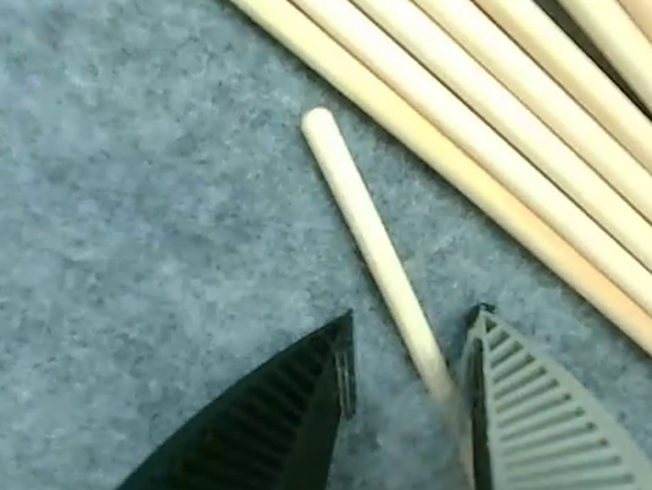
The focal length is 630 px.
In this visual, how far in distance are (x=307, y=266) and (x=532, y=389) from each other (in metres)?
0.04

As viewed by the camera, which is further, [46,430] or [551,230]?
[46,430]

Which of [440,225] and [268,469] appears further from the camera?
[440,225]

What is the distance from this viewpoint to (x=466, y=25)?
0.10 m

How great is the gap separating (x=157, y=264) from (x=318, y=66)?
0.05 meters

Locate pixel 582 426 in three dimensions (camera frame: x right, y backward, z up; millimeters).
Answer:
(39, -93, -27)

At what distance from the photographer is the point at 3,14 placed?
0.342 ft

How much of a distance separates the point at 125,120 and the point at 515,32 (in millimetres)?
65

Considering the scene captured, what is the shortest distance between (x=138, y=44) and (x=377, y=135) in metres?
0.04

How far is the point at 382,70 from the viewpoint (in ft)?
0.32

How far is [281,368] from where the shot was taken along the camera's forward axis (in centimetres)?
11.1

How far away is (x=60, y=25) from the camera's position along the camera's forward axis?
0.10 metres

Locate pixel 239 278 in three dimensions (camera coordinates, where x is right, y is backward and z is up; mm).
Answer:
(-16, -119, -6)

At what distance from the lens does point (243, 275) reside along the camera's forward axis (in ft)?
0.39

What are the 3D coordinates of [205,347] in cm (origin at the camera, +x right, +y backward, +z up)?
(-2.3, -12.4, -2.0)

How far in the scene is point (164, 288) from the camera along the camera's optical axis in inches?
4.74

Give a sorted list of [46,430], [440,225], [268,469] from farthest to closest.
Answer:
1. [46,430]
2. [440,225]
3. [268,469]

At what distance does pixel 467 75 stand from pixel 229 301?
2.33 inches

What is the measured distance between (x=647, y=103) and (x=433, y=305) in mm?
51

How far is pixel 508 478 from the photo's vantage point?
0.281 ft

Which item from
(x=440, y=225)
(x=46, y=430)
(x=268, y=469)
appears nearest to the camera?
(x=268, y=469)

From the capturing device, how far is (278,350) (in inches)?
4.86

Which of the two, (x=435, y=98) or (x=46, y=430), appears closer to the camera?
(x=435, y=98)
